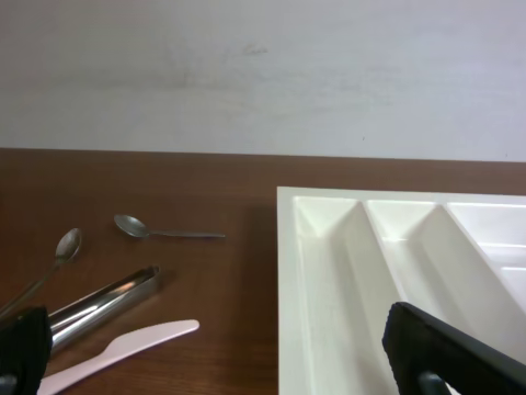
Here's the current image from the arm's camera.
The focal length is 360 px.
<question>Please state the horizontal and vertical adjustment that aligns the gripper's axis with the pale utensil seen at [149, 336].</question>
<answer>58 millimetres to the left and 161 millimetres down.</answer>
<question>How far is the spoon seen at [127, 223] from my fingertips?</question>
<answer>344 millimetres.</answer>
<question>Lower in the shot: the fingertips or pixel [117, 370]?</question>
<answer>Pixel [117, 370].</answer>
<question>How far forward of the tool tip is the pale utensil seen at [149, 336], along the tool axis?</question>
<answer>144 millimetres.</answer>
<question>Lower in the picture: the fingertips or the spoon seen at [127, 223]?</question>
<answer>The fingertips.</answer>
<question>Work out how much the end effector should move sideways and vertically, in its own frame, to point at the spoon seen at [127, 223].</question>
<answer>110 millimetres to the left and 140 millimetres down.</answer>
